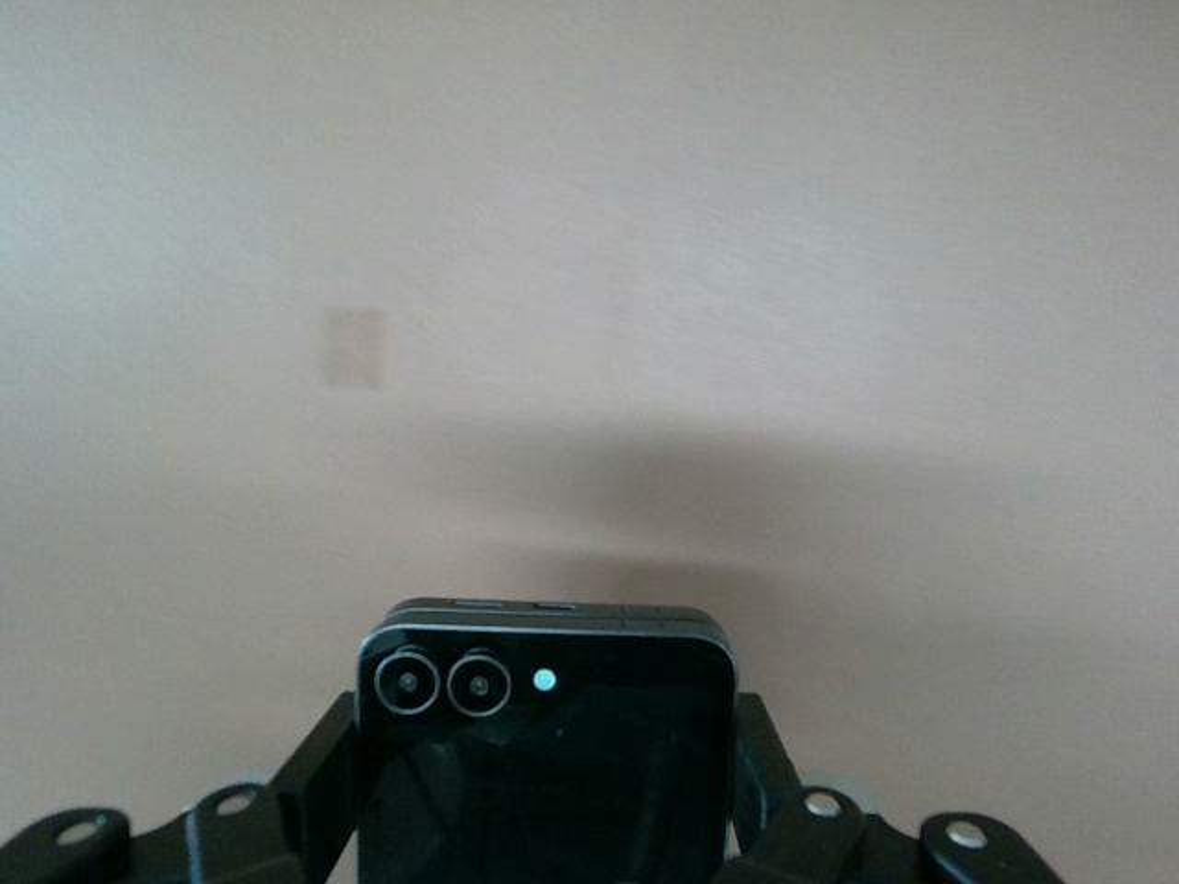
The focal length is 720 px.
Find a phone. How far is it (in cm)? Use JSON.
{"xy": [546, 741], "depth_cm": 13.2}
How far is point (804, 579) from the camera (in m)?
0.25
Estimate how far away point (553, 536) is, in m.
0.26
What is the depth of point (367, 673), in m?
0.13
